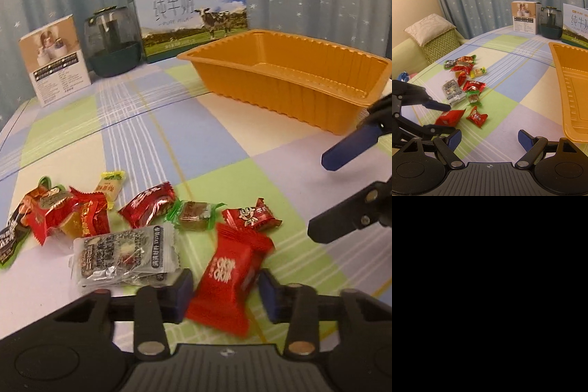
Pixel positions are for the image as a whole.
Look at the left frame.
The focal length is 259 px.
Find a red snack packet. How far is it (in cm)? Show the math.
Position in the image: (230, 283)
Edge pixels: (215, 329), (249, 228)
Apparent size = √((249 - 215)² + (329 - 228)²) = 107 px
Physical size ≈ 6.5 cm
Distance from the camera = focal length × physical size / apparent size = 259 × 6.5 / 107 = 15.7 cm
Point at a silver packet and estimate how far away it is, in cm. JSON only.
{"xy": [126, 255], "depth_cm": 16.8}
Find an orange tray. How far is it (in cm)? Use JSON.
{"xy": [306, 93], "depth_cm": 24.6}
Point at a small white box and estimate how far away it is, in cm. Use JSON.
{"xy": [56, 59], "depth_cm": 39.6}
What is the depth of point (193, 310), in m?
0.147
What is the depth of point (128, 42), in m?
0.464
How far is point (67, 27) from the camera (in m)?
0.360
